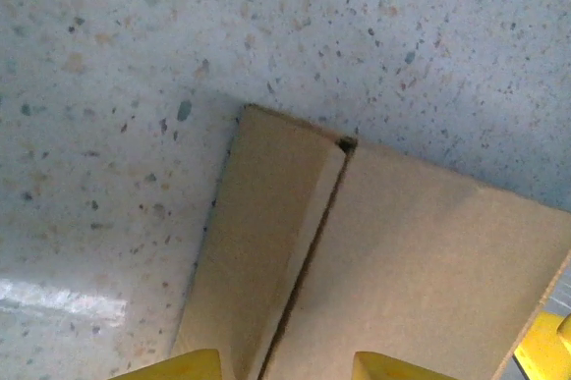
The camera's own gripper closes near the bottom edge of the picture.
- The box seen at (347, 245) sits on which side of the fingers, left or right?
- Right
